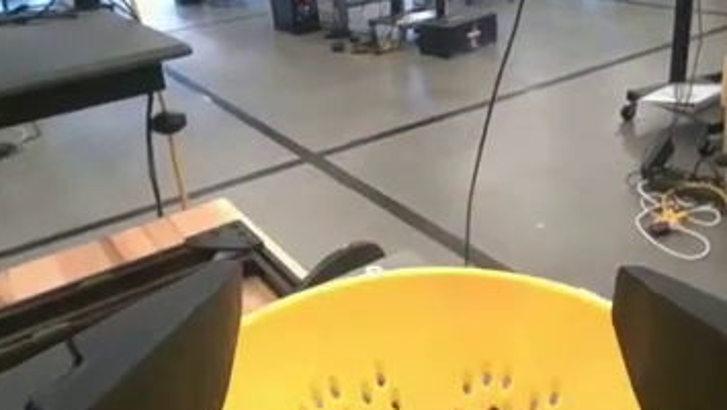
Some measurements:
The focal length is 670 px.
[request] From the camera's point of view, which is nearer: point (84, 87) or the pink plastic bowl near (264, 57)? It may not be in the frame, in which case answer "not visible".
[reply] not visible
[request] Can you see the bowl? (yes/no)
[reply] yes
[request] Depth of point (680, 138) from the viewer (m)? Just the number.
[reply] 2.74
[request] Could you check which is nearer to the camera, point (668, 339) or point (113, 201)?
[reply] point (668, 339)
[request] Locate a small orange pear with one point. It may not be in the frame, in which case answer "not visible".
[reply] not visible
